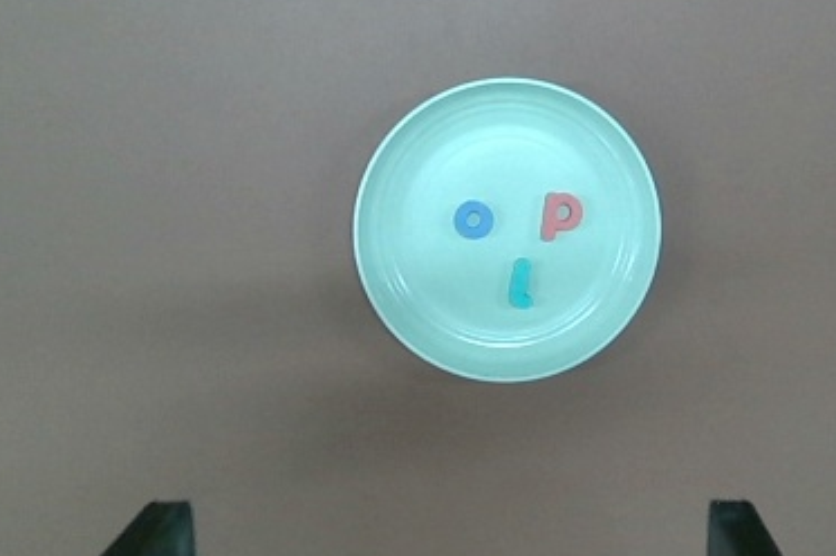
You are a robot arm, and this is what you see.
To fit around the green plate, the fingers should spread twenty centimetres.
